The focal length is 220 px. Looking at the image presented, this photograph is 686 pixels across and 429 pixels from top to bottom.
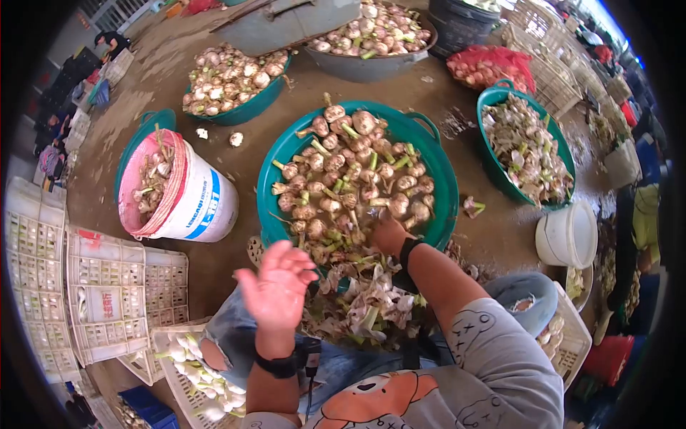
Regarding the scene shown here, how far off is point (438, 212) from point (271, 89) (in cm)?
73.6

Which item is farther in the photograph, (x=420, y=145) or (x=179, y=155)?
(x=420, y=145)

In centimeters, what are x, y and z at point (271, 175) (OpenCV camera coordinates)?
(-20.0, -12.3, 62.1)

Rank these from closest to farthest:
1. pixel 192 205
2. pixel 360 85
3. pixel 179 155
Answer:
pixel 179 155
pixel 192 205
pixel 360 85

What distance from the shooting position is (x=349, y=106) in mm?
615

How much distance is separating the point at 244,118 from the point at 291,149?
404 mm

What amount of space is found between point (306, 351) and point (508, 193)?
910 millimetres

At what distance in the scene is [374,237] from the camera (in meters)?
0.577

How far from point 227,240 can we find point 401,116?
769 mm

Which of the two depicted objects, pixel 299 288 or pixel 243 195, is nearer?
pixel 299 288

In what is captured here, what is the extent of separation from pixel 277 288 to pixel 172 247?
792 millimetres

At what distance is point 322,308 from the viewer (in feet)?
1.883

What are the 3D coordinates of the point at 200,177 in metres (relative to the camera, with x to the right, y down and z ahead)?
(-0.383, -0.109, 0.514)

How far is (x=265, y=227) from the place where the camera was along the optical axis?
1.835 feet

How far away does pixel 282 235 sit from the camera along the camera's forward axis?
59.4 cm

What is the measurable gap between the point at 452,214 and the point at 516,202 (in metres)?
0.472

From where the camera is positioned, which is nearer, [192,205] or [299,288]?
[299,288]

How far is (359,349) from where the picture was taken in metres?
0.525

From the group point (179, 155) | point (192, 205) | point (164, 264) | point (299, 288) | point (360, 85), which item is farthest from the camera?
point (360, 85)

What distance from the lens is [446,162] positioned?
0.565 meters

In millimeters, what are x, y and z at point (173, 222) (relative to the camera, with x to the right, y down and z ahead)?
(-437, 15, 456)

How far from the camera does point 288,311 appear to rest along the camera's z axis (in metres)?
0.282

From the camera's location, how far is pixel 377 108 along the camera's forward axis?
62.6 cm
